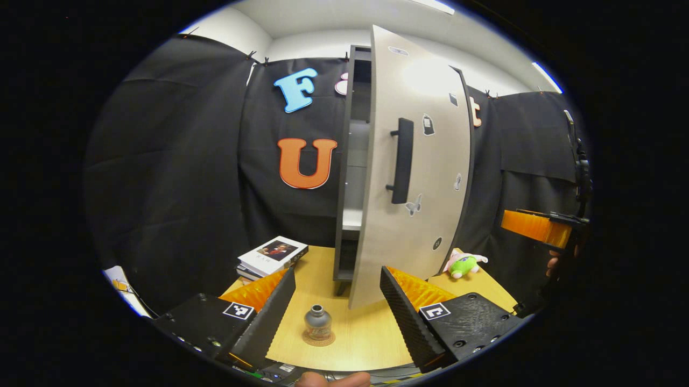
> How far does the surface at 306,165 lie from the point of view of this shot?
About 85.0cm.
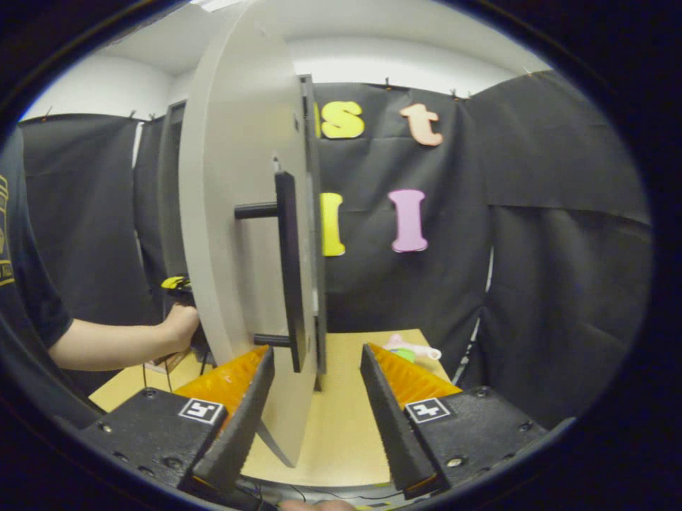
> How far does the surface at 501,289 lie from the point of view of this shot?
About 91.8cm.
